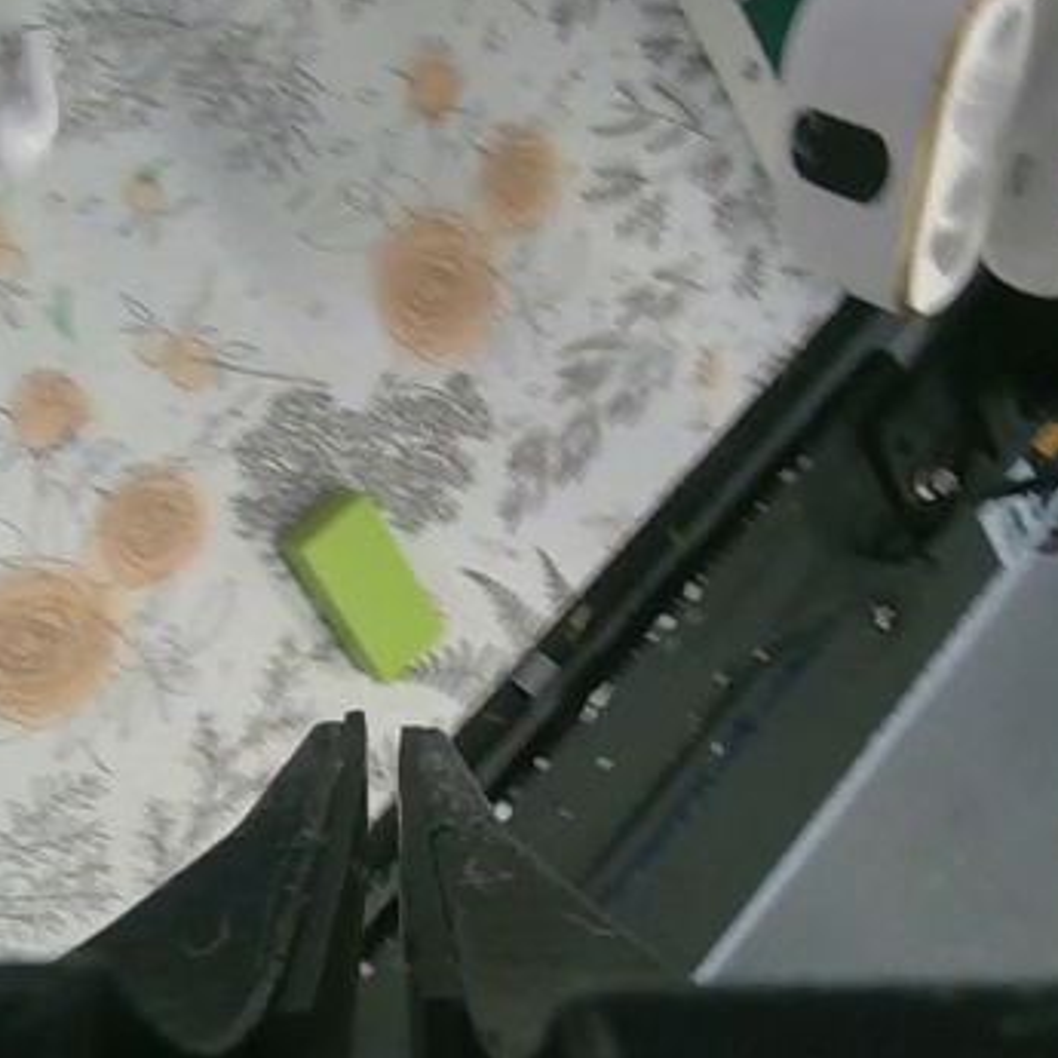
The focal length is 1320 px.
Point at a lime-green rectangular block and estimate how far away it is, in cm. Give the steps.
Position in the image: (338, 547)
Edge pixels: (324, 612), (406, 560)
Apparent size = √((406 − 324)² + (612 − 560)²) = 97 px
Physical size ≈ 2.8 cm
Depth = focal length × physical size / apparent size = 1320 × 2.8 / 97 = 38.1 cm
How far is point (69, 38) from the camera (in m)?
0.304
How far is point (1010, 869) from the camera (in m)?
0.584
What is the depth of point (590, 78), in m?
0.386
